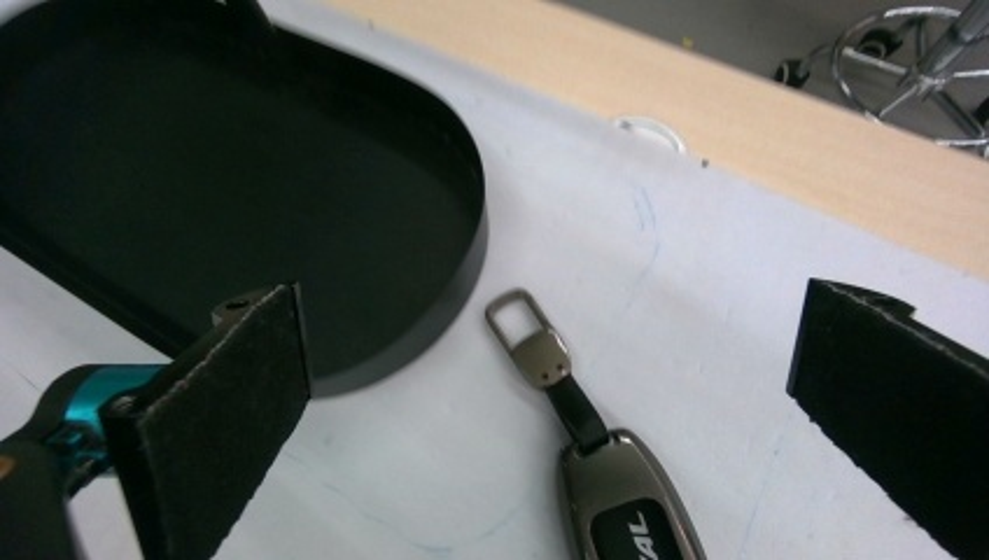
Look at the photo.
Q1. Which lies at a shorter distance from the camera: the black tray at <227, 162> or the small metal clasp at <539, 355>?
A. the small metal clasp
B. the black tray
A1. A. the small metal clasp

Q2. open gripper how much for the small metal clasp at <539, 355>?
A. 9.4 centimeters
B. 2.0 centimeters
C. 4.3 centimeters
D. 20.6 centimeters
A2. B. 2.0 centimeters

